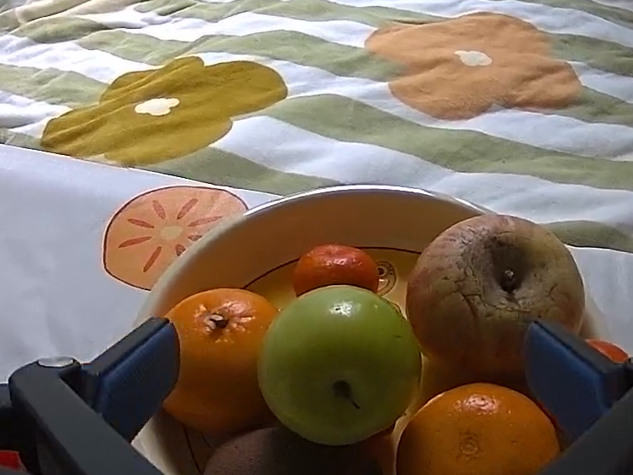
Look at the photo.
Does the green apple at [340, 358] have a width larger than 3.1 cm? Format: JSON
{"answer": true}
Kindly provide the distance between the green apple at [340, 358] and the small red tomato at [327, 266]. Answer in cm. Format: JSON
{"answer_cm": 8.7}
